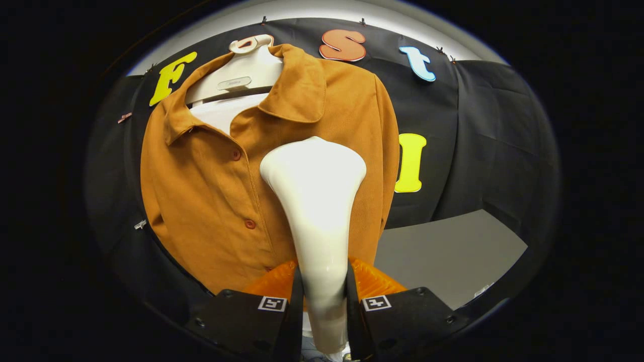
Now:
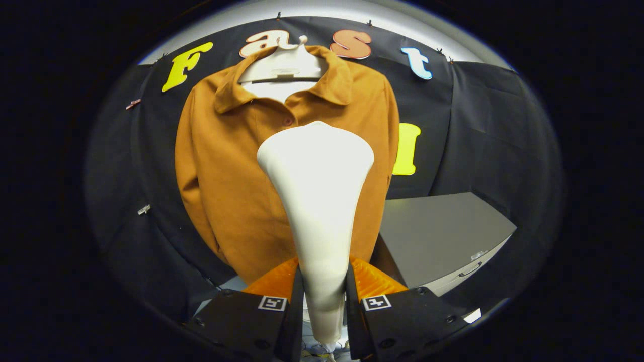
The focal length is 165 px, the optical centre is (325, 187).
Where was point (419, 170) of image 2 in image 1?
[426, 185]
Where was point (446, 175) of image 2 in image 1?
[454, 189]
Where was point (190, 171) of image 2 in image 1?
[155, 207]
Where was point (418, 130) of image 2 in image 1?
[424, 141]
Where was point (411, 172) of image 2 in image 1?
[417, 188]
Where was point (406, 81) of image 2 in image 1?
[408, 85]
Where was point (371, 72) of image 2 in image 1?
[355, 71]
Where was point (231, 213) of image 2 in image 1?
[198, 254]
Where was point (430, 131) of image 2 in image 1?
[436, 141]
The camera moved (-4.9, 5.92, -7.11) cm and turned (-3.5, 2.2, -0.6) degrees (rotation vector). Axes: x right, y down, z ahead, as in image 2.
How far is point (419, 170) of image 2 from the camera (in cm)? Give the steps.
In image 1: (426, 185)
Lens distortion: too large to triangulate
Depth ~ 83.5 cm
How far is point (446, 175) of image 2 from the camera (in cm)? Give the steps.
In image 1: (454, 189)
Lens distortion: too large to triangulate
Depth ~ 83.0 cm
